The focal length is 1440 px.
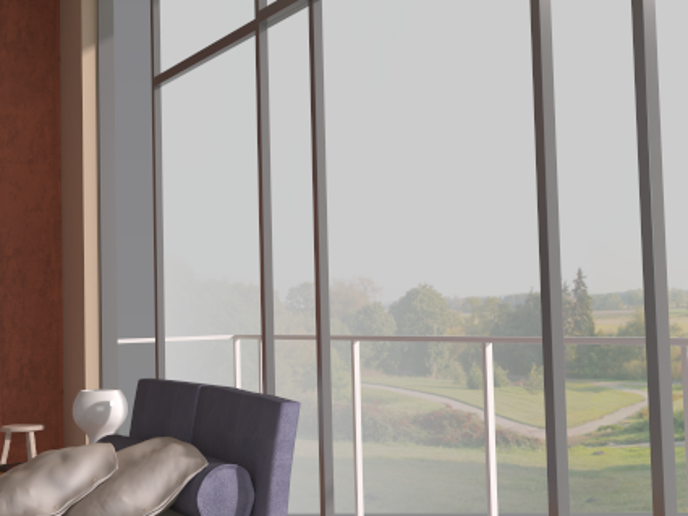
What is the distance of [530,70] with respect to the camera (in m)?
24.6

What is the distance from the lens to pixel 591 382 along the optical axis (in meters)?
24.2

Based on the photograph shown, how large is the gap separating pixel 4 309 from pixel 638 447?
1702 centimetres

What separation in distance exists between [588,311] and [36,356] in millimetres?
16626

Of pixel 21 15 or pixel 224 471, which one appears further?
pixel 21 15

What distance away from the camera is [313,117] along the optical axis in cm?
537

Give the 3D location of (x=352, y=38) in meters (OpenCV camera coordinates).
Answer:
(0.15, -3.93, 25.57)

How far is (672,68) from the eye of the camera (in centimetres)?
2390

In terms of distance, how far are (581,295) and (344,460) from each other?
16.7 ft

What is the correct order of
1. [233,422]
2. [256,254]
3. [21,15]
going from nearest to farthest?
1. [233,422]
2. [21,15]
3. [256,254]

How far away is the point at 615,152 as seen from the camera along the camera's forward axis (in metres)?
24.1

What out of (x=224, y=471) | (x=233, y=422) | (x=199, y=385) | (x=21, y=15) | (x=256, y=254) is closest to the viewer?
(x=224, y=471)

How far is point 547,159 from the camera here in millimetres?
3738

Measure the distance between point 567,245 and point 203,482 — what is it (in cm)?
2040

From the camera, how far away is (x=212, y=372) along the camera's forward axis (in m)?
26.2

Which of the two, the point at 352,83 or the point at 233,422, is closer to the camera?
the point at 233,422

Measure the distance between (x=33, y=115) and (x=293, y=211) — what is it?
17091 mm

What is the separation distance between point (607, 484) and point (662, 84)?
6818mm

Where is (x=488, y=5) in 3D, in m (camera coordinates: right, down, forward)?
(2.52, -4.42, 24.86)

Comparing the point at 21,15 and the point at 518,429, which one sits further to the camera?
the point at 518,429

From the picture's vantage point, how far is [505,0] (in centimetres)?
2477

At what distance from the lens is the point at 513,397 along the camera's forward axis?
80.6 feet

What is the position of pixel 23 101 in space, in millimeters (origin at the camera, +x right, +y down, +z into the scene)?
(-1902, -941, 8723)
